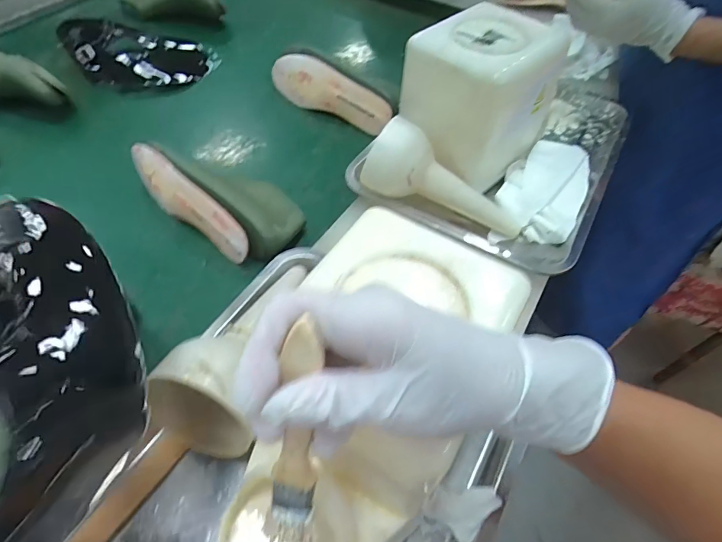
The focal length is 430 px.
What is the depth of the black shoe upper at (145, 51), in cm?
75.7
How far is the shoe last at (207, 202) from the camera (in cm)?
56.2
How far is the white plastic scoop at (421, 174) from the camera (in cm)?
50.8
